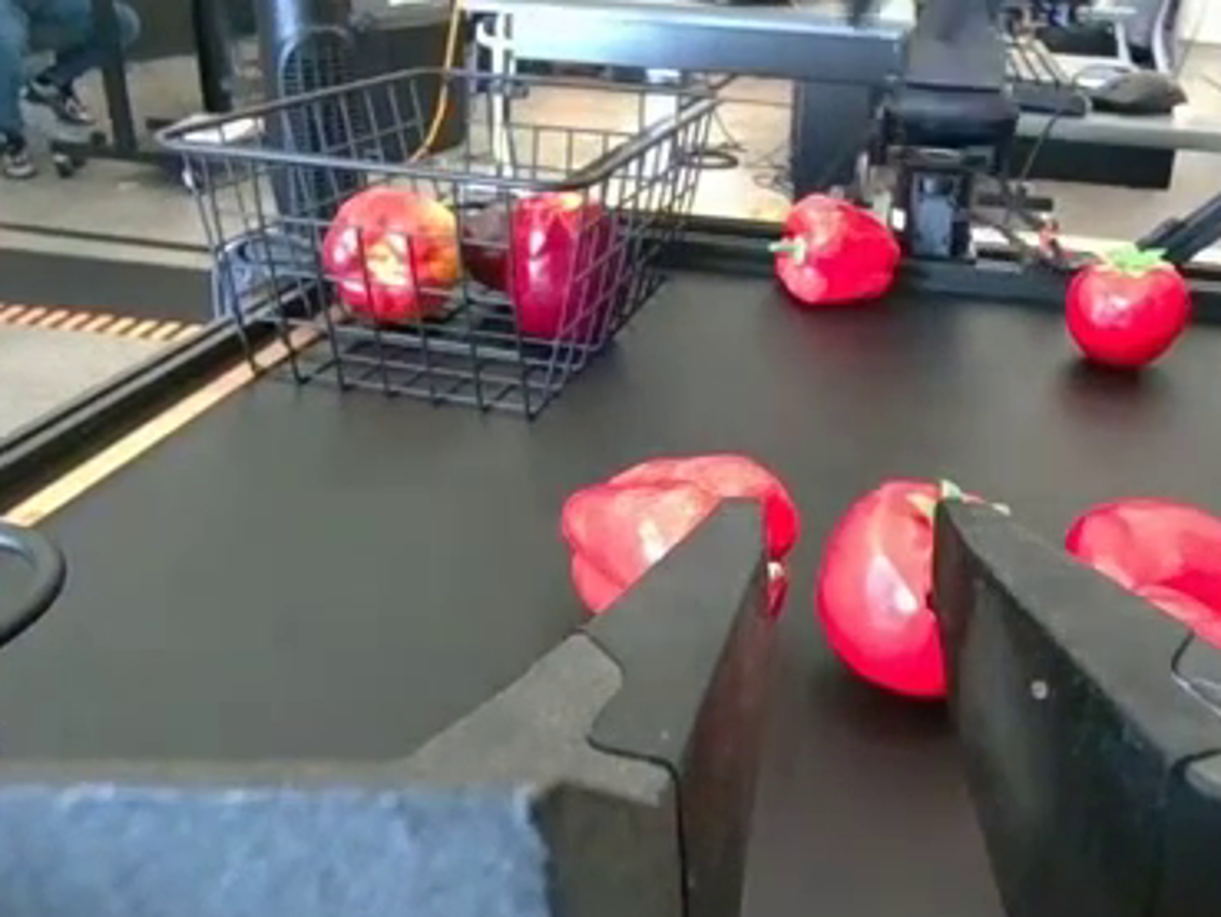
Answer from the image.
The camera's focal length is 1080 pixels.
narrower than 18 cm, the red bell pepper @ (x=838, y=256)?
Yes.
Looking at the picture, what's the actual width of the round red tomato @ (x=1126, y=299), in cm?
roughly 6.9 cm
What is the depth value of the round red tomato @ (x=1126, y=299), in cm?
The camera is 60.5 cm from the round red tomato @ (x=1126, y=299).
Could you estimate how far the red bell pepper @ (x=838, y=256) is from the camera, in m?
It's about 0.690 m away.
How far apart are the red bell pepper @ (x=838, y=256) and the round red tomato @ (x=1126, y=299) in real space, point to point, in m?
About 0.181 m.
